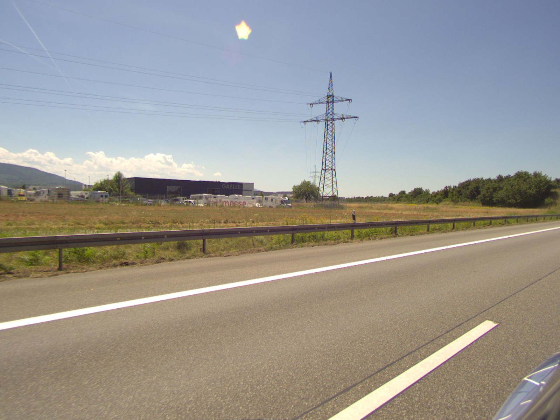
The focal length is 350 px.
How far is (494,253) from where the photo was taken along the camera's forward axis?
11.4m

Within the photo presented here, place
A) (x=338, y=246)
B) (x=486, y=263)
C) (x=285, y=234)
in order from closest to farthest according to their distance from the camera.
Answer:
1. (x=486, y=263)
2. (x=338, y=246)
3. (x=285, y=234)

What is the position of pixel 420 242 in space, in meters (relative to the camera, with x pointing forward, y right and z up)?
(14.52, 5.68, -1.26)

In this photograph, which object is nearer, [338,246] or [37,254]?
[37,254]

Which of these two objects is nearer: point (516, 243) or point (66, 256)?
point (66, 256)

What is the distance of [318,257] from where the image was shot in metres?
10.1

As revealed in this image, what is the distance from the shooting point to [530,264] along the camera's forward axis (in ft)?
30.7

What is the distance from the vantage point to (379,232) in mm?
18572

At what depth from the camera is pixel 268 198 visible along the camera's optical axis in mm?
77165

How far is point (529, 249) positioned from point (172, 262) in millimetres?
11962

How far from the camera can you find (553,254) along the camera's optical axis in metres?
11.2

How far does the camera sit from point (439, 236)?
17656mm

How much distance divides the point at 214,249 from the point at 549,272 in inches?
347

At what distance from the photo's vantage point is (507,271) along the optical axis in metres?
8.22

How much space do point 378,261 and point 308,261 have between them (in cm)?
187

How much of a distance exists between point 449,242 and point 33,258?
14.8 metres

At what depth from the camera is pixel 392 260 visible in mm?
9679

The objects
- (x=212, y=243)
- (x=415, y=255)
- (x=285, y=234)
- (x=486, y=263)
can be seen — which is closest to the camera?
(x=486, y=263)

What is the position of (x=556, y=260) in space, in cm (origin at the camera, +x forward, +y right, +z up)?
(999, 747, -132)

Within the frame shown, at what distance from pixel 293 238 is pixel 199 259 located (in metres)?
4.91

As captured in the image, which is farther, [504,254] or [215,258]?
[504,254]

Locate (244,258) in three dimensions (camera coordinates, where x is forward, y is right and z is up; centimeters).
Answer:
(969, -102, -131)

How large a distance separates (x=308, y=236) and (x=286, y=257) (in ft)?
22.5
